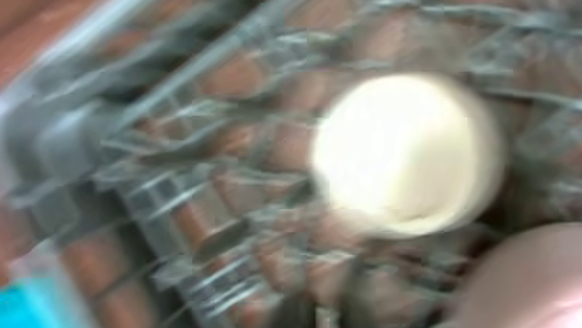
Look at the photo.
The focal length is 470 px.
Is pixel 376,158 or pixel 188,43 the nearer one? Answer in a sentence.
That's pixel 376,158.
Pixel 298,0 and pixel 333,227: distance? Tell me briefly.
Just about 5.4 in.
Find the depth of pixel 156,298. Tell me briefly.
Looks like 10.6 in.
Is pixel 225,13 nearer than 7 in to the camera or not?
nope
